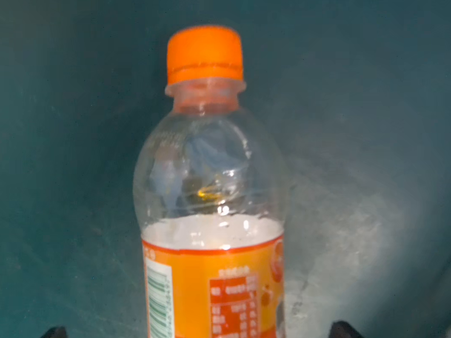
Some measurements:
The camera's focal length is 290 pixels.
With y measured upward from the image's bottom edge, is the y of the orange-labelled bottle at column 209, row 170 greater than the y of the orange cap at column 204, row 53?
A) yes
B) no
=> B) no
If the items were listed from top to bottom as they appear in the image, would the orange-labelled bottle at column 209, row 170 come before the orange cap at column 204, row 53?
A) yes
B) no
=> B) no
